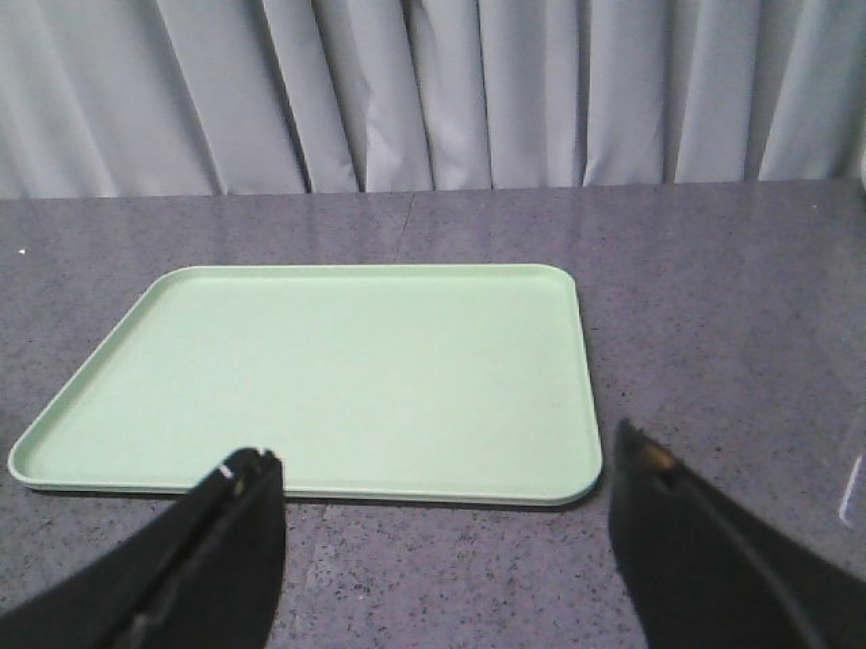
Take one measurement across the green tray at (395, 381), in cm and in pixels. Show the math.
Physical span ≈ 37.8 cm
Edge pixels: (66, 384), (589, 384)
Span in the image = 589 - 66 = 523 px
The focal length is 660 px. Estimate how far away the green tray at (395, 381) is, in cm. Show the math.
Depth = focal length × physical span / span in the image = 660 × 37.8 / 523 = 47.7 cm
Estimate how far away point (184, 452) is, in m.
0.44
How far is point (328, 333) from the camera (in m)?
0.54
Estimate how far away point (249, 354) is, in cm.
51.9
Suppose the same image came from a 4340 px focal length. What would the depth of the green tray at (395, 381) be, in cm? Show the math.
Depth = focal length × physical span / span in the image = 4340 × 37.8 / 523 = 313.7 cm
